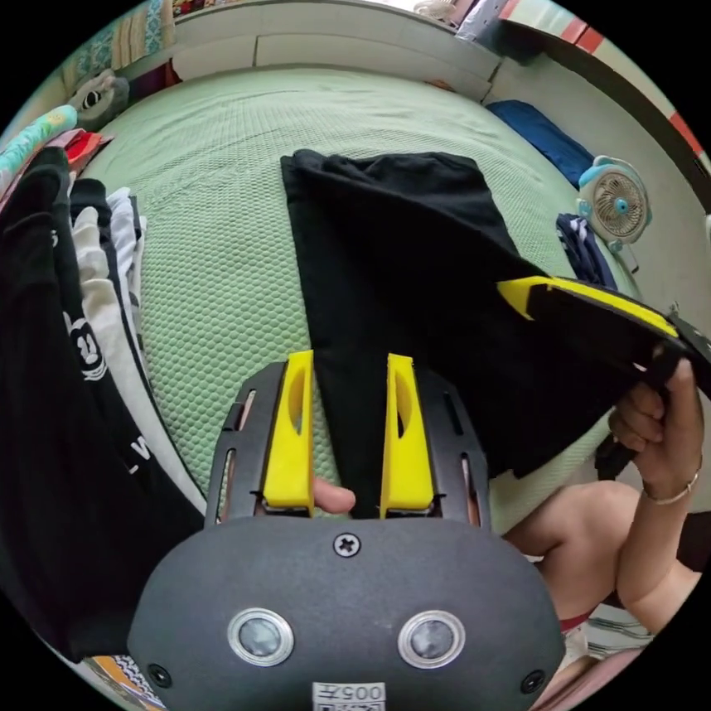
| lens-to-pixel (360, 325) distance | 18.9 centimetres |
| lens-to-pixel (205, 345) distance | 15.9 centimetres |
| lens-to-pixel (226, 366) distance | 16.0 centimetres |
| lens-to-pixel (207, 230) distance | 18.3 centimetres |
